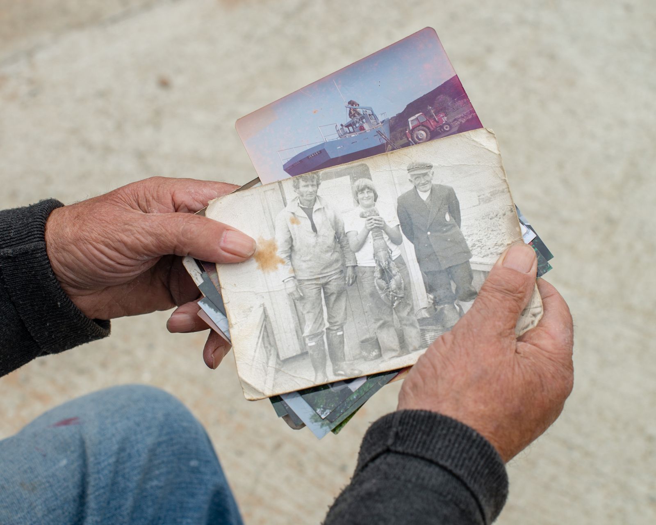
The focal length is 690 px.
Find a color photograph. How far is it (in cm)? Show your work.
Position in the image: (360, 110)
Edge pixels: (246, 150), (458, 79)
Apparent size = sqrt((458 - 246)^2 + (150 - 79)^2) = 224 px
Real size: about 10.7 cm
Depth = focal length * real size / apparent size = 690 * 10.7 / 224 = 33.0 cm
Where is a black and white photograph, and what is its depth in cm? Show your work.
Position in the image: (363, 263)
Edge pixels: (232, 336), (505, 181)
Apparent size = sqrt((505 - 232)^2 + (336 - 181)^2) = 314 px
Real size: about 14.3 cm
Depth = focal length * real size / apparent size = 690 * 14.3 / 314 = 31.4 cm
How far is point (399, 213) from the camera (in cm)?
31.7
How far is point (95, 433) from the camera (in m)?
0.33
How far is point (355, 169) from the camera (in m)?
0.32
